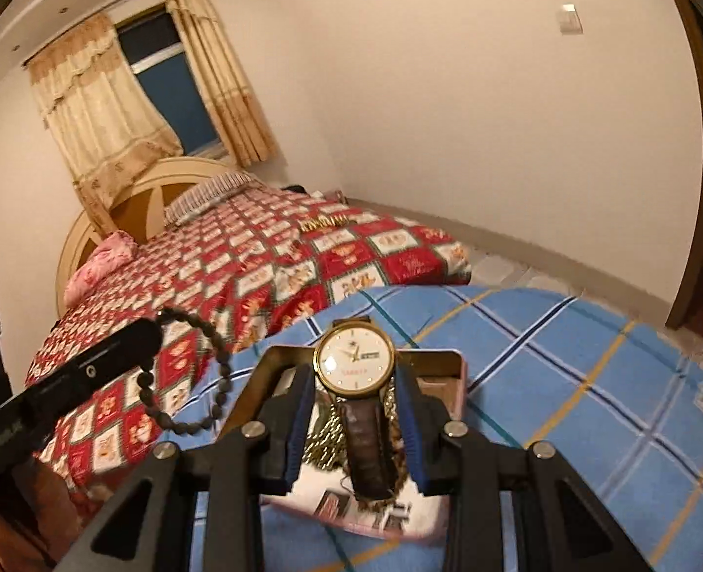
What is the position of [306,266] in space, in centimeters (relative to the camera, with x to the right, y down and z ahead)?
(-7.7, -3.4, 51.3)

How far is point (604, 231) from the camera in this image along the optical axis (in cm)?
80.4

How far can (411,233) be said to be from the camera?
0.572m

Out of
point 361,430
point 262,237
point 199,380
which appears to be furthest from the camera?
point 262,237

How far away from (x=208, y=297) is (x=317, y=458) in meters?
0.453

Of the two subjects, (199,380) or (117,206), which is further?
(117,206)

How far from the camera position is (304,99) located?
6.667ft

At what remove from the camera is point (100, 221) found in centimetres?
149.8

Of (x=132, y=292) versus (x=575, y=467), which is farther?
(x=132, y=292)

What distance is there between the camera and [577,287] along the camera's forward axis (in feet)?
3.387

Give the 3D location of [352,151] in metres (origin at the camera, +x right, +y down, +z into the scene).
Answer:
(0.006, -0.956, 1.989)

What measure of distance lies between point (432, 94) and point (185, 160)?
1656mm

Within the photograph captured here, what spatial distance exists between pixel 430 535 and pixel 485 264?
4.649 feet

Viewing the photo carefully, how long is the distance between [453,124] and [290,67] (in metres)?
1.525

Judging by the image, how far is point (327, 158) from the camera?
7.592ft

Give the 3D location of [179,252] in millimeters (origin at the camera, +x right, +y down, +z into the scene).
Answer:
(-689, -141, 1057)

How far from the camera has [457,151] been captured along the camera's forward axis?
1250 mm

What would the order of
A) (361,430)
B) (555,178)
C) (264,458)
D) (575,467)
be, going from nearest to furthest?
(264,458) → (361,430) → (575,467) → (555,178)

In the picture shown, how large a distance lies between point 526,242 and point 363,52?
131.0cm

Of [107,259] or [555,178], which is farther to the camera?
[107,259]

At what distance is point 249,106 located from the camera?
1804 millimetres

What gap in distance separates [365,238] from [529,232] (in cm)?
97.3

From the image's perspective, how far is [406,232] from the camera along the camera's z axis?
0.578 m
